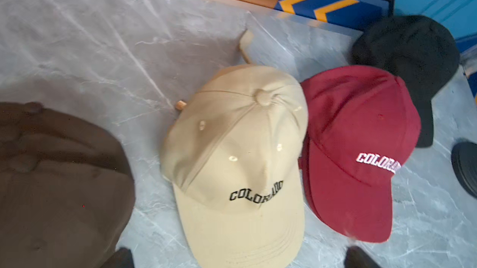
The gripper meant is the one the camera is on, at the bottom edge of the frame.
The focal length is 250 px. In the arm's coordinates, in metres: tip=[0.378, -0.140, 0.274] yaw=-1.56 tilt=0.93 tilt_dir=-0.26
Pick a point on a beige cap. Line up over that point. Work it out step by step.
Beige cap: at (239, 169)
Where the gripper would land: (172, 243)
Error right in the picture ~ 0.054 m
Error up in the picture ~ 0.069 m
Picture right, in the arm's axes = (cos(yaw), sin(yaw)) = (cos(-1.56), sin(-1.56)) = (0.011, -1.000)
Picture up, in the arm's axes = (-sin(yaw), cos(yaw)) = (1.000, 0.011)
Move = error right * picture right + error up * picture up = 0.054 * (0.011, -1.000) + 0.069 * (1.000, 0.011) = (0.070, -0.053) m
Goal = tip + move = (0.378, -0.140) + (0.070, -0.053) = (0.448, -0.193) m
Distance to move = sqrt(0.070**2 + (-0.053)**2) = 0.088 m
Lined up before the move (within 0.02 m)? 0.088 >= 0.02, so no
